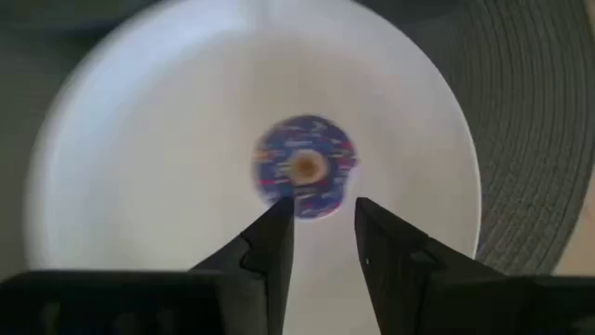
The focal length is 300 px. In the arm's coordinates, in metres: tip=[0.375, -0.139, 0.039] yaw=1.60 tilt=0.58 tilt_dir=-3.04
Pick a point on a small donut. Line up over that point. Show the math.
Small donut: at (305, 167)
Where the gripper would land: (323, 222)
Error right in the image ≈ -0.008 m
Error up in the image ≈ 0.026 m
Image right, in the arm's axes = (cos(yaw), sin(yaw)) = (cos(1.60), sin(1.60)) = (-0.029, 1.000)
Image up, in the arm's axes = (-sin(yaw), cos(yaw)) = (-1.000, -0.029)
Move = error right × image right + error up × image up = -0.008 × (-0.029, 1.000) + 0.026 × (-1.000, -0.029) = (-0.026, -0.009) m
Target = tip + move = (0.375, -0.139) + (-0.026, -0.009) = (0.349, -0.148) m
Length of the move = √((-0.026)² + (-0.009)²) = 0.028 m
Already lined up (within 0.02 m)? 0.028 ≥ 0.02, so no
